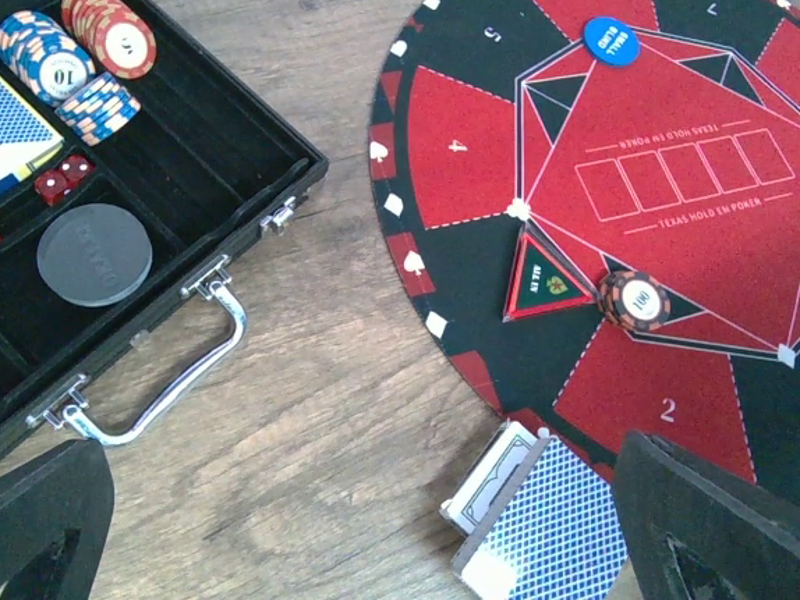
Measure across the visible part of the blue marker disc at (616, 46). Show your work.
True size ≈ 5.0 cm
Opposite edges: (590, 20), (632, 62)
Size in the image = sqrt((632 - 590)^2 + (62 - 20)^2) = 59 px
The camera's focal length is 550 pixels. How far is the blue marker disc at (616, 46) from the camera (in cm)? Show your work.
Depth = focal length * true size / size in the image = 550 * 5.0 / 59 = 46.6 cm
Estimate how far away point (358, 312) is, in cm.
33.5
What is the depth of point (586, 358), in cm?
34.4
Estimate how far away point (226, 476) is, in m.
0.291
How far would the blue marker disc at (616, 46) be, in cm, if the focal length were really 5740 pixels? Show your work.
Depth = focal length * true size / size in the image = 5740 * 5.0 / 59 = 486.4 cm
